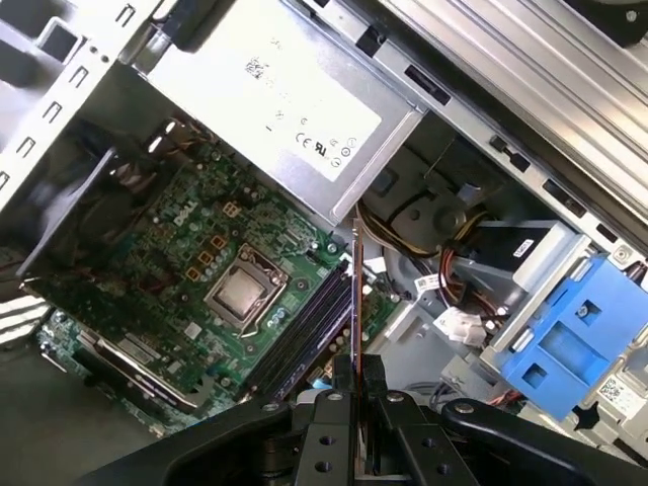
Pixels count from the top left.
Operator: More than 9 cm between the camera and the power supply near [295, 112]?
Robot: yes
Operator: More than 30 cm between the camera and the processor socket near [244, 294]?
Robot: yes
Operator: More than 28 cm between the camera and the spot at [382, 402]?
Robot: no
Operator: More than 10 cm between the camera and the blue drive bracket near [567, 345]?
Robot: yes
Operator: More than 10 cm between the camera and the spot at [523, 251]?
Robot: yes
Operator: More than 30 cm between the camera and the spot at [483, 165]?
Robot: no
